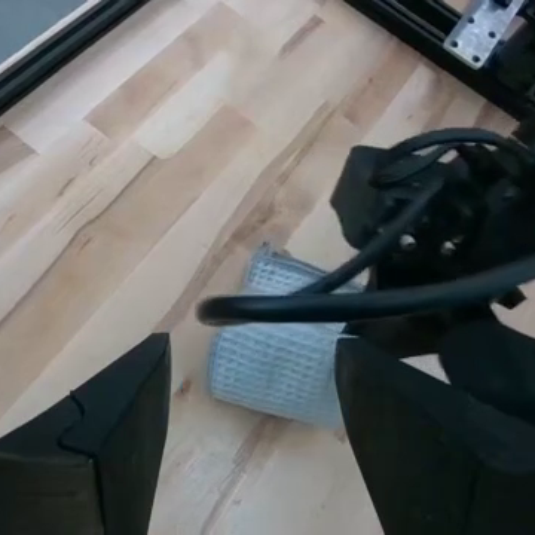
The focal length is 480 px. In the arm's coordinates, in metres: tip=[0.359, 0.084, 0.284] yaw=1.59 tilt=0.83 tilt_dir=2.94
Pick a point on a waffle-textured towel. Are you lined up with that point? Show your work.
Waffle-textured towel: at (274, 364)
Where the gripper would land if lowered straight down: (141, 462)
Error right in the image: about 0.083 m
Error up in the image: about 0.060 m
Image right, in the arm's axes = (cos(yaw), sin(yaw)) = (cos(1.59), sin(1.59)) = (-0.019, 1.000)
Image up, in the arm's axes = (-sin(yaw), cos(yaw)) = (-1.000, -0.019)
Move = error right * image right + error up * image up = 0.083 * (-0.019, 1.000) + 0.060 * (-1.000, -0.019) = (-0.062, 0.082) m
New position = tip + move = (0.359, 0.084) + (-0.062, 0.082) = (0.297, 0.166) m
Distance to move = sqrt((-0.062)^2 + 0.082^2) = 0.103 m
Lined up (within 0.02 m)? 0.103 >= 0.02, so no
